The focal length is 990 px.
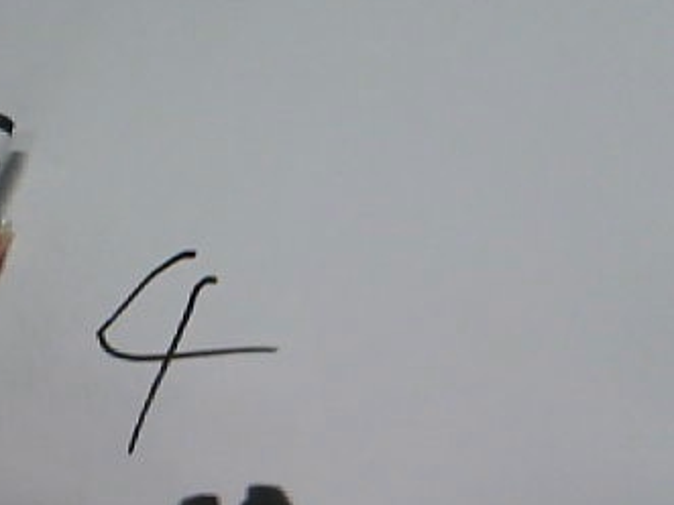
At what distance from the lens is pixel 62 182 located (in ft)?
1.527

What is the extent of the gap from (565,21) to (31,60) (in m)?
0.274

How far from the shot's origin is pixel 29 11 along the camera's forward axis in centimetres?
52.2

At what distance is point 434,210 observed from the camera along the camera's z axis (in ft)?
1.212

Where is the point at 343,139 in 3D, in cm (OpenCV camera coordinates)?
(0.2, -4.5, 40.0)

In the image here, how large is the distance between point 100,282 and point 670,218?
9.18 inches

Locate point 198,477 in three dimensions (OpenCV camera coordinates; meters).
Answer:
(-0.052, 0.086, 0.373)

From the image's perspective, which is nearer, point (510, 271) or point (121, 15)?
point (510, 271)

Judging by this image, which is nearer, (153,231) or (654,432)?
(654,432)

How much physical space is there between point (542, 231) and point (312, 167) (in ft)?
0.326

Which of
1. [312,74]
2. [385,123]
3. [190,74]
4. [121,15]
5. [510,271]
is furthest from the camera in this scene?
[121,15]

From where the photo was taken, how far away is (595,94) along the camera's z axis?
359 millimetres

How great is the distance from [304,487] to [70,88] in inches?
9.63

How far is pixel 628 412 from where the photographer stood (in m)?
0.314

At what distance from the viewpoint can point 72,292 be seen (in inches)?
17.19

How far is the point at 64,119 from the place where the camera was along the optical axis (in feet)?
1.577

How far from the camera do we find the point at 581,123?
35.7 centimetres

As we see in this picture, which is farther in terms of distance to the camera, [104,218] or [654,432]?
[104,218]

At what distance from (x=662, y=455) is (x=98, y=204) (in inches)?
10.37

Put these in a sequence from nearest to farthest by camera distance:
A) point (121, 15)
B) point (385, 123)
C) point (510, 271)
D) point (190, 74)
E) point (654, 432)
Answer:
point (654, 432) → point (510, 271) → point (385, 123) → point (190, 74) → point (121, 15)

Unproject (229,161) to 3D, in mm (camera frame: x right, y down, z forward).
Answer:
(-46, -39, 423)

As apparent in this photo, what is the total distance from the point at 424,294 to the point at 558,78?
0.295 ft

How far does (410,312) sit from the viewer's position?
359 mm
